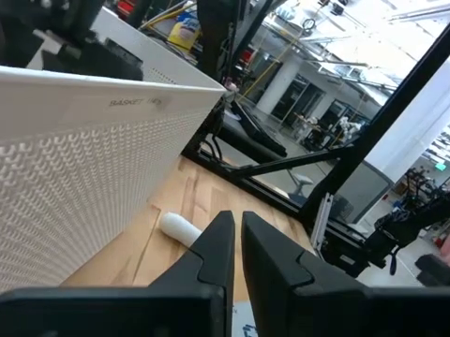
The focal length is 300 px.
The fingertips would draw level with the basket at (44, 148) after a forward move of 0.4 in.
In the gripper's camera frame, the direction toward the basket is up.
Compared with the jaws, the basket is off to the left.
